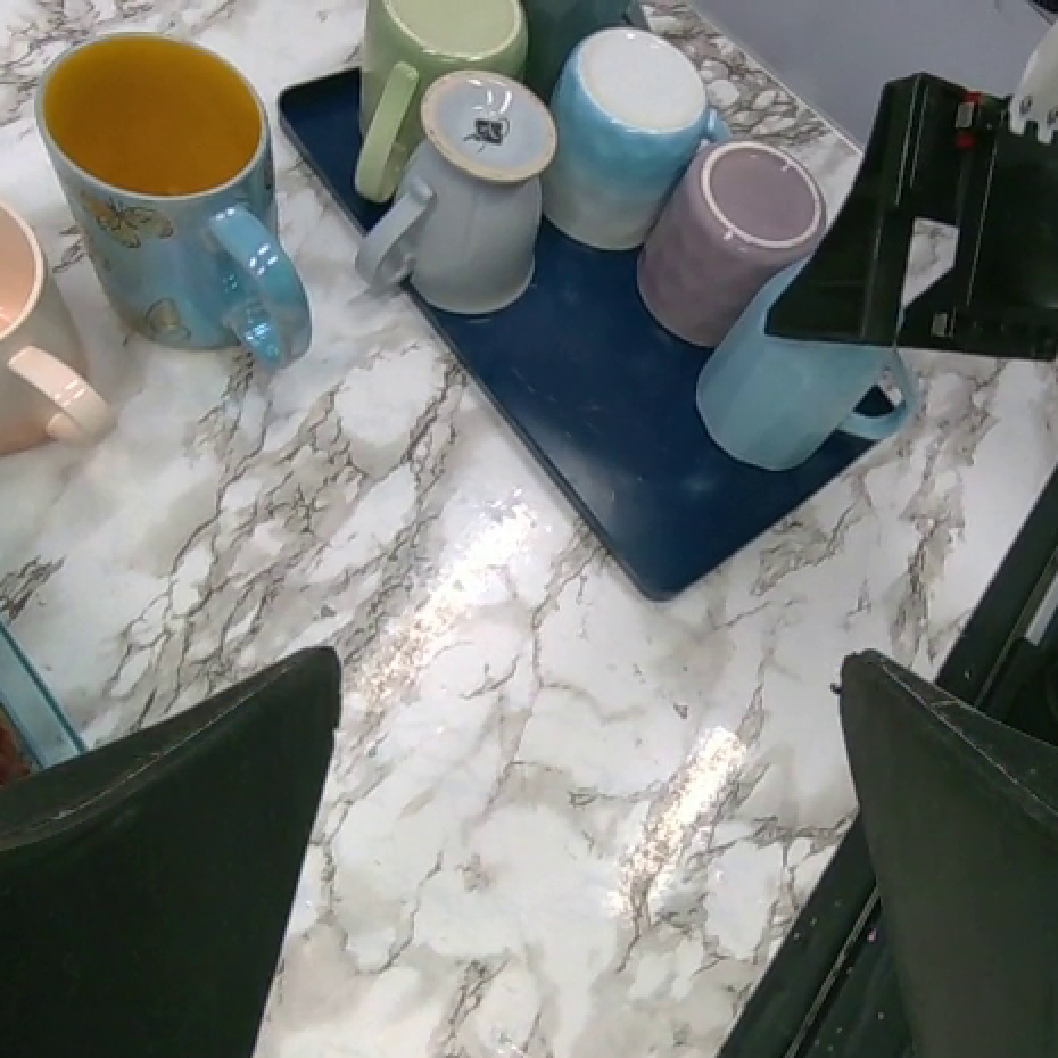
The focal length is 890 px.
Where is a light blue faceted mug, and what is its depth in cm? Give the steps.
Position in the image: (635, 114)
Edge pixels: (549, 219), (681, 56)
Size in the image = sqrt((681 - 549)^2 + (219 - 56)^2) = 210 px
Real size: about 11.4 cm
Distance = focal length * real size / size in the image = 890 * 11.4 / 210 = 48.3 cm
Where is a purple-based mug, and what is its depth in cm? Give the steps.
Position in the image: (742, 217)
Edge pixels: (649, 309), (795, 163)
Size in the image = sqrt((795 - 649)^2 + (309 - 163)^2) = 206 px
Real size: about 11.4 cm
Distance = focal length * real size / size in the image = 890 * 11.4 / 206 = 49.3 cm
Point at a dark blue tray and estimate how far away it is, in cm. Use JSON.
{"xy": [597, 385], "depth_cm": 50.9}
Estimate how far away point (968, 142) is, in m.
0.340
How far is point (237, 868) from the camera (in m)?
0.111
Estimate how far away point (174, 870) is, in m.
0.096
